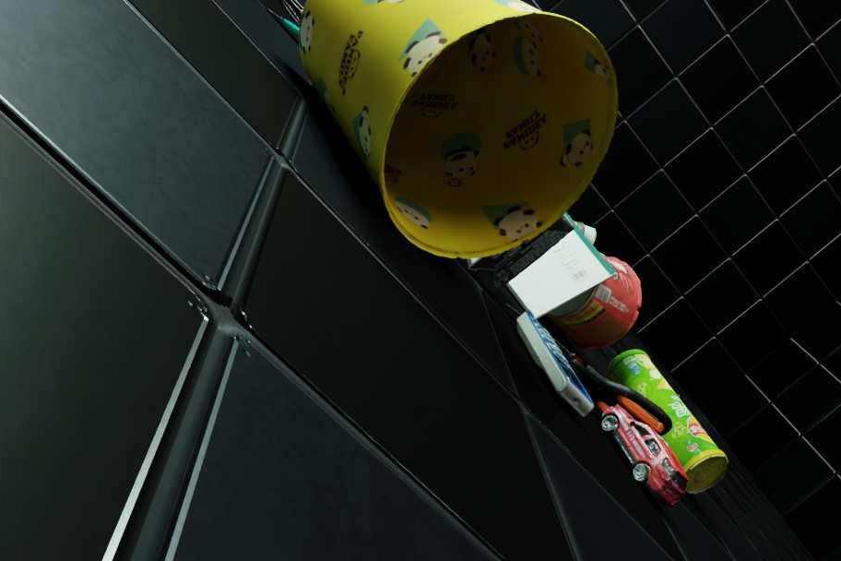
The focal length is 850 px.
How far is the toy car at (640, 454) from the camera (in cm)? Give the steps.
Edge pixels: (603, 404), (672, 506)
Actual size across the view ≈ 12.6 cm
Size in the image = √((672 - 603)² + (506 - 404)²) = 123 px
Depth = focal length · actual size / size in the image = 850 · 12.6 / 123 = 87.1 cm
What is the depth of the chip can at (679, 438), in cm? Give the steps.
Edge pixels: (623, 351), (714, 485)
Actual size across the view ≈ 22.4 cm
Size in the image = √((714 - 623)² + (485 - 351)²) = 162 px
Depth = focal length · actual size / size in the image = 850 · 22.4 / 162 = 117.5 cm
